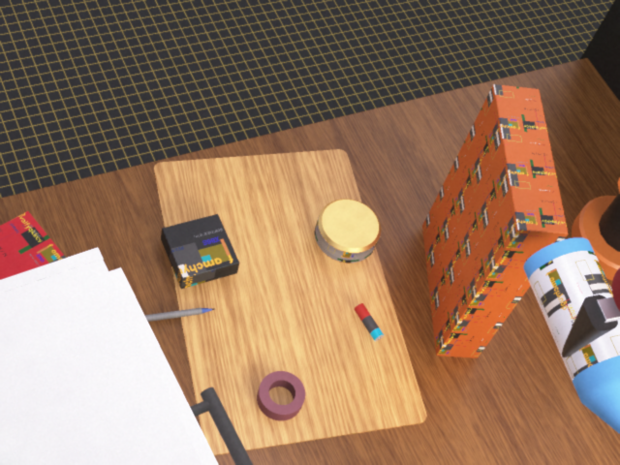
1. So how far is the box seen at (200, 251) from the battery seen at (368, 322)? [m] A rough figure will do.
0.2 meters
2. So how far is the pen seen at (176, 314) from pixel (401, 254)? [m] A rough figure will do.
0.3 meters
3. So how far is pixel (206, 263) from pixel (351, 212)? [m] A rough figure will do.
0.2 meters
4. So how far is pixel (475, 357) from pixel (469, 315)? [m] A rough figure will do.
0.1 meters
5. So how far is pixel (165, 243) from pixel (538, 114)? [m] A rough figure will do.
0.5 meters
